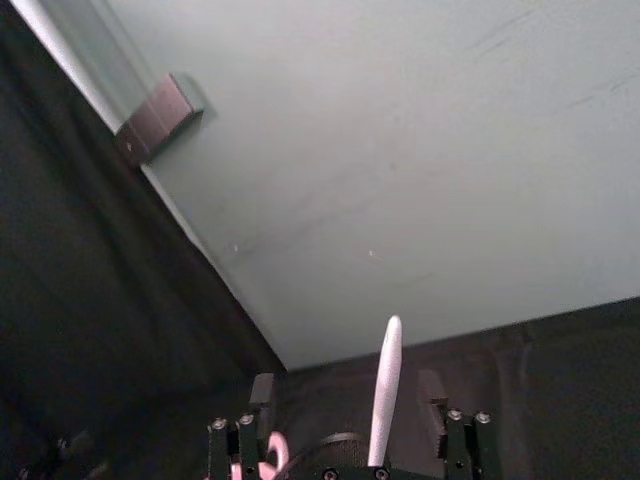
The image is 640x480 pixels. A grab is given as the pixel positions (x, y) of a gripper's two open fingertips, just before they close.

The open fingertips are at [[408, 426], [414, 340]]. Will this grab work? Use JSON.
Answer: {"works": true}

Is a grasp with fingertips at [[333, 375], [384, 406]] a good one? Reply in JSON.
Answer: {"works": false, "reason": "finger_hits_object"}

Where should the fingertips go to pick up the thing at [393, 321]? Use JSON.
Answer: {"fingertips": [[364, 378], [432, 410]]}

